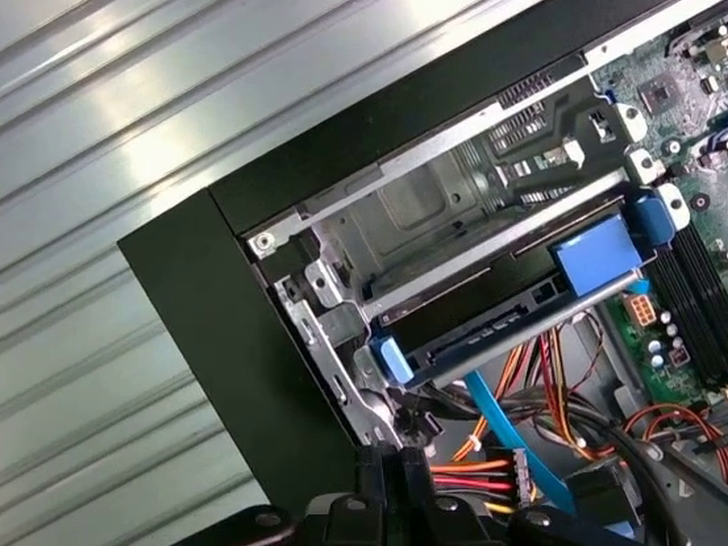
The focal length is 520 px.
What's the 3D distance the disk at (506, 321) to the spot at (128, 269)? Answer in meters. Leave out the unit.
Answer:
0.259
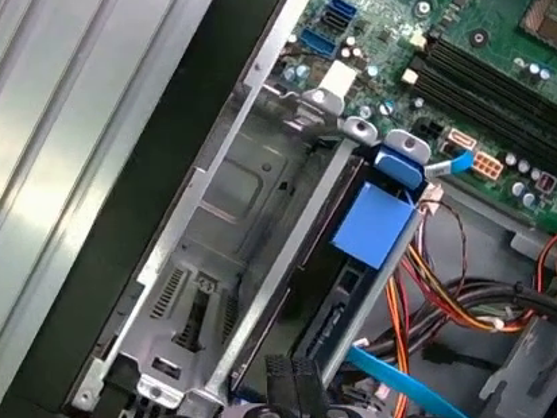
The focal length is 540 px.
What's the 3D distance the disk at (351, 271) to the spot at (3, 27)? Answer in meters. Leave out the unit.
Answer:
0.277
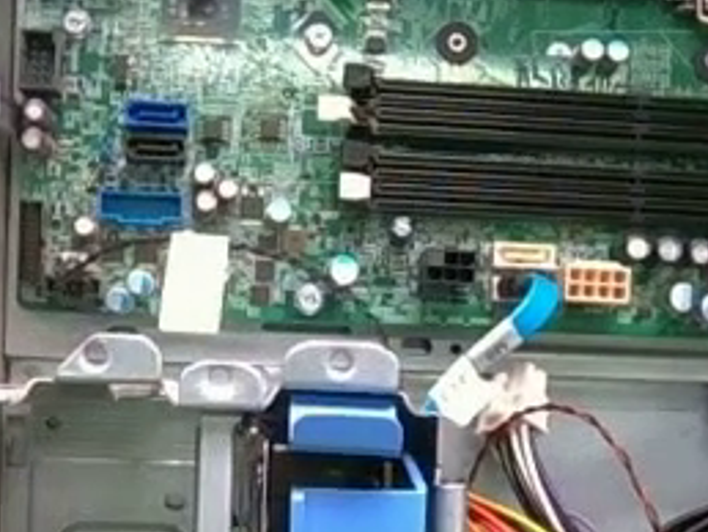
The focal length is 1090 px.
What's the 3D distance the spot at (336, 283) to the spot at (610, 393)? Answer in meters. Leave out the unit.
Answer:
0.090
